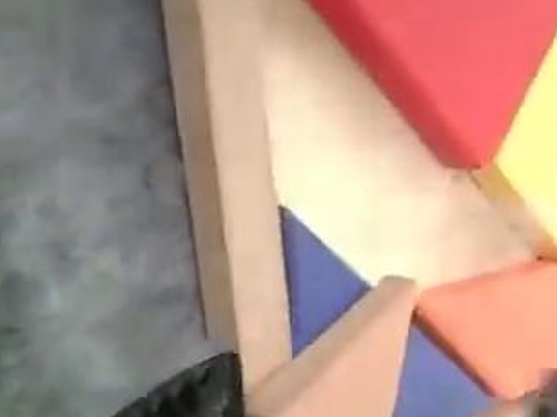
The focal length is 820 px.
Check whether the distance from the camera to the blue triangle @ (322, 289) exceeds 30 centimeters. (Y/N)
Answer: N
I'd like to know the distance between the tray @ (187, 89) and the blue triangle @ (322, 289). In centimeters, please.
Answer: Roughly 3.8 centimeters.
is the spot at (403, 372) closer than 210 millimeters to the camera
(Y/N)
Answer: Y
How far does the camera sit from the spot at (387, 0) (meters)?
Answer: It's 0.132 meters away.
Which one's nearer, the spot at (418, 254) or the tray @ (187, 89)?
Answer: The tray @ (187, 89) is closer.
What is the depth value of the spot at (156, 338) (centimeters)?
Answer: Depth: 11.9 centimeters.
